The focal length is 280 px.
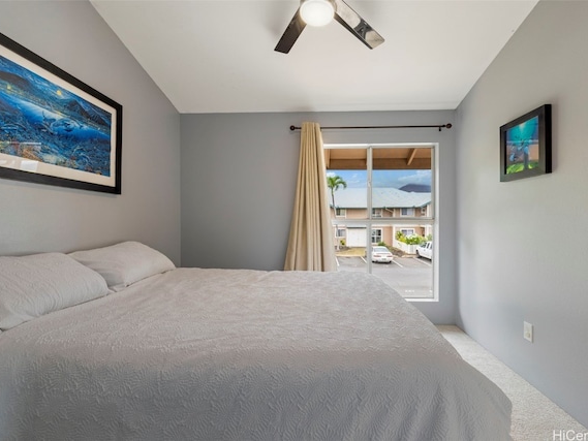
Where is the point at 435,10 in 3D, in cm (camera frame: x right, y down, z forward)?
(97, -143, 185)

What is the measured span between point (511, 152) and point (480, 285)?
1183 mm

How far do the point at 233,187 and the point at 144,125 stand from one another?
3.22 ft

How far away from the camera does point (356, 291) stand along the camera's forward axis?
1618 millimetres

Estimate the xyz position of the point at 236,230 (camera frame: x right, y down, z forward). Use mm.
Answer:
(-625, 113, 3070)

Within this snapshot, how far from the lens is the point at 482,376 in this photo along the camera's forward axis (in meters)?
0.82

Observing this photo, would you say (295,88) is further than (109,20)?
Yes

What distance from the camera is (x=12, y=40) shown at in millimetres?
1472

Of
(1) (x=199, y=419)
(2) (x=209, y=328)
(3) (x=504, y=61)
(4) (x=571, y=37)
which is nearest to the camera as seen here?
(1) (x=199, y=419)

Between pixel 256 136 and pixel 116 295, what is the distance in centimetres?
207

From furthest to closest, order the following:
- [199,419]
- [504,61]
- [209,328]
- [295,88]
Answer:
[295,88] → [504,61] → [209,328] → [199,419]

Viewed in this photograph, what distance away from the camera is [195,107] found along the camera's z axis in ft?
9.97

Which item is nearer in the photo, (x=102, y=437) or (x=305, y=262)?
(x=102, y=437)

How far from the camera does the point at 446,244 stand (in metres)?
2.89

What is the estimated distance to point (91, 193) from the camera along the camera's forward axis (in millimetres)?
1974

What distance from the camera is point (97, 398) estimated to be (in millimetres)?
832

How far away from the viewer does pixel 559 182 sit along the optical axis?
62.3 inches

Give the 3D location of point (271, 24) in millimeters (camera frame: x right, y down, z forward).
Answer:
(-162, -1445, 2049)

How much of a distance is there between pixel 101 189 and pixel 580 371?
3150 mm

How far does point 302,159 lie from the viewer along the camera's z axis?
2911mm

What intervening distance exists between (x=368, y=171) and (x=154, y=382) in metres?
2.81

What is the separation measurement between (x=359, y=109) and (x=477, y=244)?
69.9 inches

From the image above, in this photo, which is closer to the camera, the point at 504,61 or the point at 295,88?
the point at 504,61
